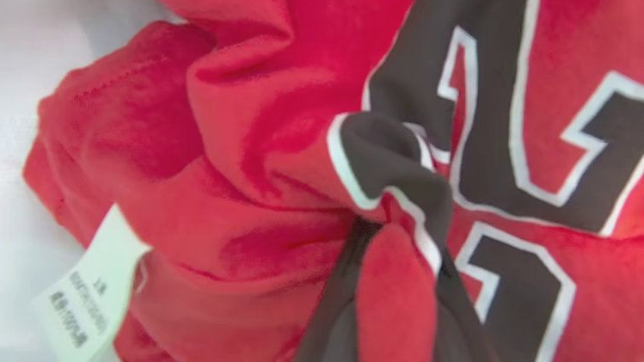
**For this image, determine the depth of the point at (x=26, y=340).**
The camera is 0.158 m from the point at (x=26, y=340).

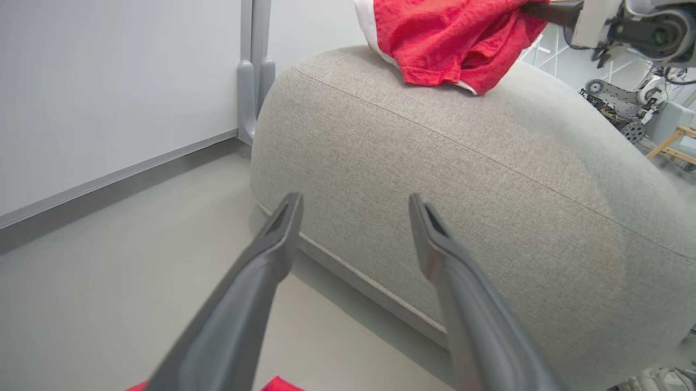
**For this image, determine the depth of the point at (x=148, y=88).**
The camera is 0.421 m from the point at (x=148, y=88).

